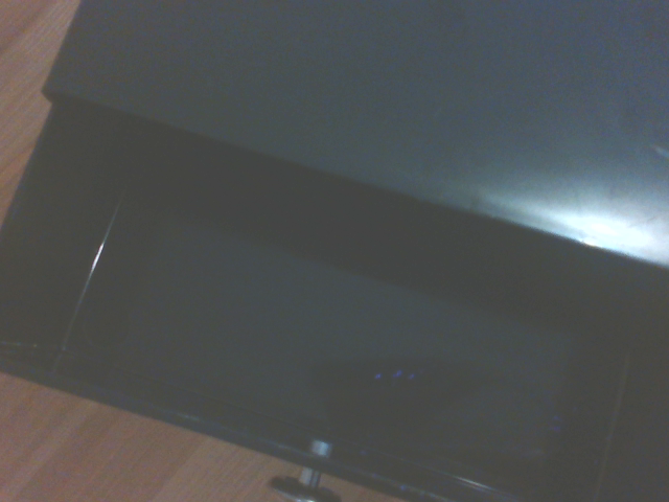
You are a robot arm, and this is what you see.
[INFO] pixel <182, 227> observed depth: 23 centimetres
[INFO] pixel <316, 412> depth estimate: 22 centimetres
[INFO] distance camera to pixel <508, 372>: 22 centimetres
